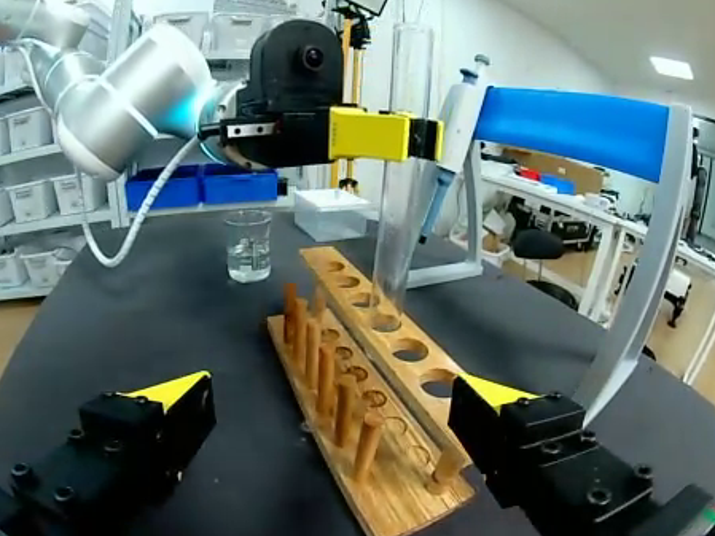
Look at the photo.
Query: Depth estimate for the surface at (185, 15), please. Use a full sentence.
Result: The surface at (185, 15) has a depth from the camera of 116.9 centimeters.
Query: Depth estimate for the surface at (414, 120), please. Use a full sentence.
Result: The surface at (414, 120) has a depth from the camera of 15.1 centimeters.
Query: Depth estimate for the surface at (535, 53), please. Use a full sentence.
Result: The surface at (535, 53) has a depth from the camera of 292.1 centimeters.
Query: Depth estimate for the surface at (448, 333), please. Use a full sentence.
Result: The surface at (448, 333) has a depth from the camera of 35.1 centimeters.
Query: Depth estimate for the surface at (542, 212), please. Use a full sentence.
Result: The surface at (542, 212) has a depth from the camera of 288.6 centimeters.
